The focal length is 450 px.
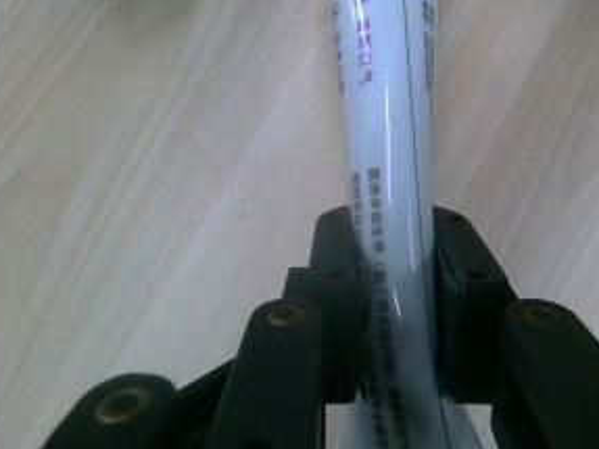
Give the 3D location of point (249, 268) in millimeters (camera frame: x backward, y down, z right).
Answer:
(-178, 17, -19)

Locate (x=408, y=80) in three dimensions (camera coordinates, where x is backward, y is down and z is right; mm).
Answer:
(-76, -25, 19)

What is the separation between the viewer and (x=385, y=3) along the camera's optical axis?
0.248 ft

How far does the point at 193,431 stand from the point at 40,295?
0.142m

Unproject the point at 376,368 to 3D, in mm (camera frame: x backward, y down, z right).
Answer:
(-83, 27, 14)

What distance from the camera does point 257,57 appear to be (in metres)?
0.180

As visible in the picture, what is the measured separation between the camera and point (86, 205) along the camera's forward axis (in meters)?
0.181

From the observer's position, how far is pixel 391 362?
0.082m

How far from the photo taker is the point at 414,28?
0.076 metres

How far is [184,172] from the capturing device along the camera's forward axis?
18.0 cm

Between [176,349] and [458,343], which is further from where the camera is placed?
[176,349]

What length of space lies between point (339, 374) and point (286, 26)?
147 mm

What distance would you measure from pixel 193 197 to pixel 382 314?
0.115 metres

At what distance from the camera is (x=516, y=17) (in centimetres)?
17.6

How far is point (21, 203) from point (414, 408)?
0.166 metres

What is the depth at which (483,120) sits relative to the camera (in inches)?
6.89

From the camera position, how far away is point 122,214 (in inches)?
7.10

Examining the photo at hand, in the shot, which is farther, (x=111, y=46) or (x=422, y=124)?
(x=111, y=46)

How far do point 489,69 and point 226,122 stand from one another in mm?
108

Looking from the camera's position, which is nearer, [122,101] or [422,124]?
[422,124]

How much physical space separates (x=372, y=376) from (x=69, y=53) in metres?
0.171
